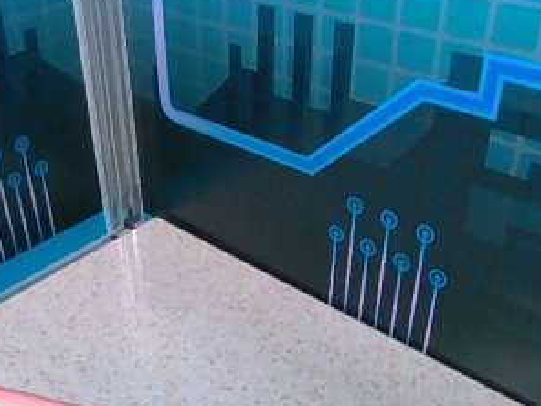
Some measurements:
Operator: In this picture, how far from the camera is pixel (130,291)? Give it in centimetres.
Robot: 77.3 centimetres
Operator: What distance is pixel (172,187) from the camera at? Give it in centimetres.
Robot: 87.2 centimetres
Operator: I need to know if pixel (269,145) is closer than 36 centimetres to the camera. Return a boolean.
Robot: false
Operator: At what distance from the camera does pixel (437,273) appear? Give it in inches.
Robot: 26.0 inches
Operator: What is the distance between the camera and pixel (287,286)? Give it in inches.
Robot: 31.0 inches
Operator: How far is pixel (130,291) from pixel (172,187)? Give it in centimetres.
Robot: 15.6 centimetres
